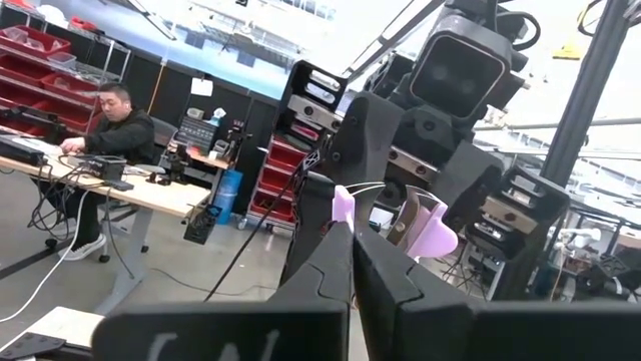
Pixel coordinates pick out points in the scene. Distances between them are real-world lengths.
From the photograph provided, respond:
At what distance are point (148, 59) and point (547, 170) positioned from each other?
491.0 centimetres

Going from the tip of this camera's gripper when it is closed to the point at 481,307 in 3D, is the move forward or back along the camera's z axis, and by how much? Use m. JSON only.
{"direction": "back", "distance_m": 0.074}

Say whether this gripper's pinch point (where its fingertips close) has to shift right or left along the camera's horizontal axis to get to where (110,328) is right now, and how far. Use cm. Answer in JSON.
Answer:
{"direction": "left", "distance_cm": 3.3}

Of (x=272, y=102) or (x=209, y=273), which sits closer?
(x=209, y=273)

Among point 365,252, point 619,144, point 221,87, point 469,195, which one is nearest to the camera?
point 365,252

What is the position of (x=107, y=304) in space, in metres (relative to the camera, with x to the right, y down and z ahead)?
(-1.293, 0.724, 1.925)

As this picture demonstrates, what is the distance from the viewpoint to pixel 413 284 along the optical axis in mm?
64

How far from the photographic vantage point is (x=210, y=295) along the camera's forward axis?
240.3 centimetres

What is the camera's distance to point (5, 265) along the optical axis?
6.559 ft

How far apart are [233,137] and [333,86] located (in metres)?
4.38

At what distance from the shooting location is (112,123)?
216.5 centimetres

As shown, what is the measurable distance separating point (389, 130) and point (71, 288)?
251.2 centimetres

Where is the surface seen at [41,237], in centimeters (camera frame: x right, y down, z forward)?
(-213.4, 40.6, 242.9)

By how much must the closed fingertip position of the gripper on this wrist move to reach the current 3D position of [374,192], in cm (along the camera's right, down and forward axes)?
(1.3, -1.5, 3.8)

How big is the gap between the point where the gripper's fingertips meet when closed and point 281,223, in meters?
4.53

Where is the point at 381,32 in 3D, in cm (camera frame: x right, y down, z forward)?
(51.6, -134.1, 286.9)

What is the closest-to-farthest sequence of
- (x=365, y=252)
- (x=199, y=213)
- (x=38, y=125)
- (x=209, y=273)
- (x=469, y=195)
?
1. (x=365, y=252)
2. (x=469, y=195)
3. (x=199, y=213)
4. (x=38, y=125)
5. (x=209, y=273)

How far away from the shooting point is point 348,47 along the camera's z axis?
3.82 meters

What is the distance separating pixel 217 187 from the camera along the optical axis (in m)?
4.20

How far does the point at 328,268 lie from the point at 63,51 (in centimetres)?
530.3

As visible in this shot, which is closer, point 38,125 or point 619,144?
point 38,125

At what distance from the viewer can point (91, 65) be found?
412.0 cm

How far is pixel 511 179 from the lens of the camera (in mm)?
202

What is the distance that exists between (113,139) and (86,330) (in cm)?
179.6

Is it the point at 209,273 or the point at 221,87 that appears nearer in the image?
the point at 209,273

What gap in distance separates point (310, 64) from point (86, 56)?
5168mm

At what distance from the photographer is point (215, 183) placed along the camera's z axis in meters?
4.18
